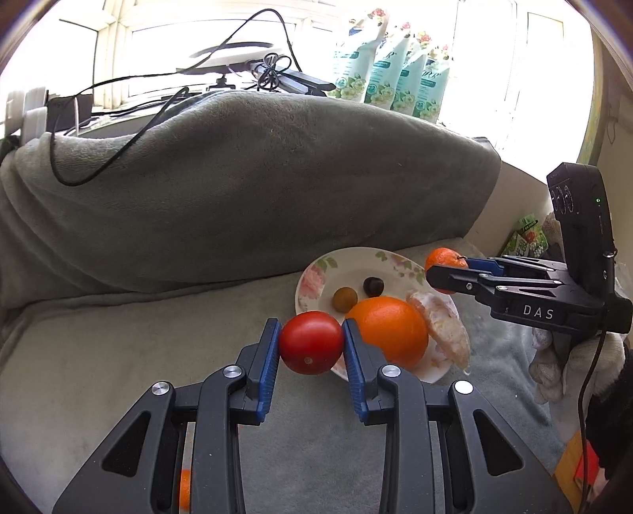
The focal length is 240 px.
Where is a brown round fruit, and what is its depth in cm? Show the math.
Position in the image: (345, 298)
Opposite edges: (334, 308), (353, 289)
Size in the image = √((353 - 334)² + (308 - 289)²) = 27 px
Real size ≈ 2.7 cm
Depth = focal length · real size / size in the image = 240 · 2.7 / 27 = 24.0 cm
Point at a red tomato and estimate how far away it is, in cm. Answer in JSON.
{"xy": [311, 342], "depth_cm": 9.9}
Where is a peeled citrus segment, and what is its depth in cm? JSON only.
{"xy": [443, 327], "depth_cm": 17.6}
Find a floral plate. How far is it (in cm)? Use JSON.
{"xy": [316, 273], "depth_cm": 25.6}
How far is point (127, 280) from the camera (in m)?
0.199
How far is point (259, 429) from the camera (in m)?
0.153
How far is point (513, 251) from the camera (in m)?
0.570
